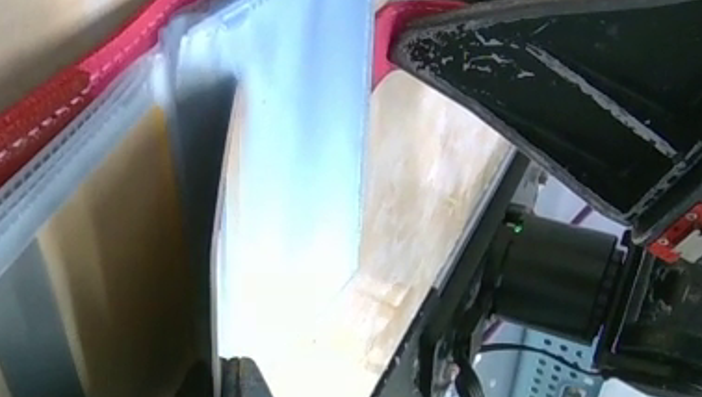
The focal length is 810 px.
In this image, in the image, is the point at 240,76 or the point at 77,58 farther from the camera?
the point at 240,76

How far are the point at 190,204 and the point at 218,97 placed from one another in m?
0.020

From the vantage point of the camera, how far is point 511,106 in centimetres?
23.6

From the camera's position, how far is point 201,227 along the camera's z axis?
15.2cm

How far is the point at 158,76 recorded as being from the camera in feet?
0.417

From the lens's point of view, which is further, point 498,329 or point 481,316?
point 498,329

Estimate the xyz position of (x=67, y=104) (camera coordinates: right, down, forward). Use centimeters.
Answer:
(-3.9, -1.3, 10.8)

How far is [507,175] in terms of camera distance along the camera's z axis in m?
0.478

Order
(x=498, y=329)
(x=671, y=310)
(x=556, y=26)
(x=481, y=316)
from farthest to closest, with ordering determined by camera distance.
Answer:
(x=498, y=329) → (x=481, y=316) → (x=671, y=310) → (x=556, y=26)

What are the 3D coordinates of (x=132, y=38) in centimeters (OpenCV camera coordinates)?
(-3.3, -2.4, 12.0)

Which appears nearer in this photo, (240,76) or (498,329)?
(240,76)

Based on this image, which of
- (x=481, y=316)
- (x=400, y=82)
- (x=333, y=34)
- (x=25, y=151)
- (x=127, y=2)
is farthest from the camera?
(x=481, y=316)

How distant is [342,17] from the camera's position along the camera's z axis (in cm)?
18.1

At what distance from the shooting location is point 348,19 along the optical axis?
0.184 m

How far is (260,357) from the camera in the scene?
7.84 inches

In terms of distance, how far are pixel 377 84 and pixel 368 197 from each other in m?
0.041

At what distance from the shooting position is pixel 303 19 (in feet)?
0.544

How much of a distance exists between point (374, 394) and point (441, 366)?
74 mm

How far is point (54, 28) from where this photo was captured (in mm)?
109

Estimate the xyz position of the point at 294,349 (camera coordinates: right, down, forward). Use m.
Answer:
(-0.017, 0.045, 0.236)

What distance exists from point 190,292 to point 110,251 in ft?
0.111

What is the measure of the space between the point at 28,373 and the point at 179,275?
0.046 metres

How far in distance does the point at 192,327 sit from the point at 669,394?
0.327 meters
